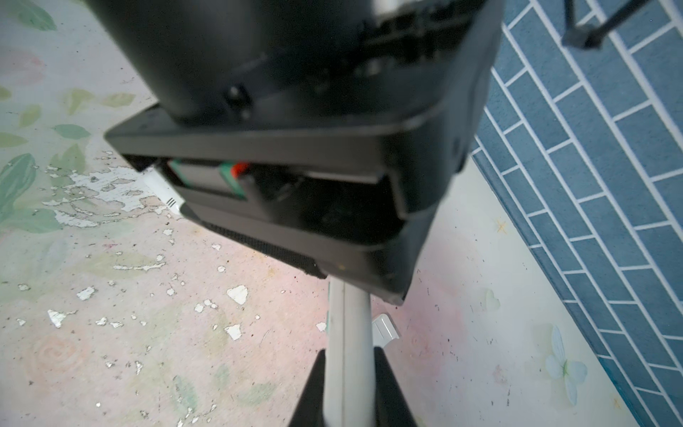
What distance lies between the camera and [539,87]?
375 mm

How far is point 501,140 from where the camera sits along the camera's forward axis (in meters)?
0.451

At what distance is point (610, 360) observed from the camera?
478 mm

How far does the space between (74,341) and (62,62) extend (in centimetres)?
27.0

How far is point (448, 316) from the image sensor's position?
359 mm

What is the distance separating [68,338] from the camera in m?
0.207

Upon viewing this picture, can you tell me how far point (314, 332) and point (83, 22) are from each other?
0.423 m

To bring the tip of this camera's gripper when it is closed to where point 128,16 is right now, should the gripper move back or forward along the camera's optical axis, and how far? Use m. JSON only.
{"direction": "back", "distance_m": 0.055}

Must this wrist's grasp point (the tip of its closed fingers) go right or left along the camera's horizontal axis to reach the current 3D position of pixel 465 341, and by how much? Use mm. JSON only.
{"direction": "right", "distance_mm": 177}

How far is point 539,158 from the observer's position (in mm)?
418

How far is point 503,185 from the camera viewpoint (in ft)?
1.597

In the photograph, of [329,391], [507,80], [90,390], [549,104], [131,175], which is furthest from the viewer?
[507,80]

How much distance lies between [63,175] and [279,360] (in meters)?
0.274

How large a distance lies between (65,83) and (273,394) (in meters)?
0.376

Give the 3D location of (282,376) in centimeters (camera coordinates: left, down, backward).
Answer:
(7.0, 15.4, -26.0)

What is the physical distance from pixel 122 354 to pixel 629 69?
63.4 centimetres

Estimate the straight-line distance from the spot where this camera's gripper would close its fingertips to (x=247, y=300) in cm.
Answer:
20.5

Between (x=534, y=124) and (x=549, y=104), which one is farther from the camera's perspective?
(x=534, y=124)

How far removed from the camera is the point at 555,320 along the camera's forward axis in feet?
1.465

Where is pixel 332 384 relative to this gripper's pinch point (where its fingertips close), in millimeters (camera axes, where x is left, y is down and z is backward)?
(3, -9, 27)

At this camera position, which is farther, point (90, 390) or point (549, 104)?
point (549, 104)

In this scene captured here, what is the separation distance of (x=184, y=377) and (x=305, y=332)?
0.392ft

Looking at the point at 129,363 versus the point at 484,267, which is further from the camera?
the point at 484,267

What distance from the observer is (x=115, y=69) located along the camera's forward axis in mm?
274

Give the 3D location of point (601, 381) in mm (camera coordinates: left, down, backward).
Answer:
(-484, 279, -455)

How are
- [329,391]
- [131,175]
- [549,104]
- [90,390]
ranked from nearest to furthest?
1. [329,391]
2. [90,390]
3. [131,175]
4. [549,104]

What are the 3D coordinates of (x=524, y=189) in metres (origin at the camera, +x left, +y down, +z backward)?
(-0.338, -0.062, -0.460)
